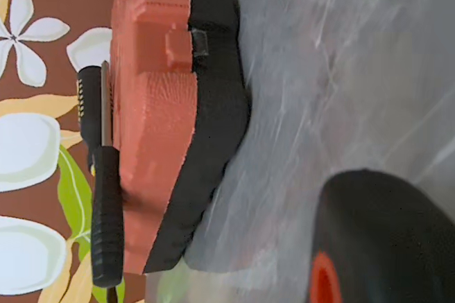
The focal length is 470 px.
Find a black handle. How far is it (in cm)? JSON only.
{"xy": [107, 204], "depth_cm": 23.8}
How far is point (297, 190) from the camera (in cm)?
17.3
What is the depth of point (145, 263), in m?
0.324
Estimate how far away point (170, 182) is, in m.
0.239
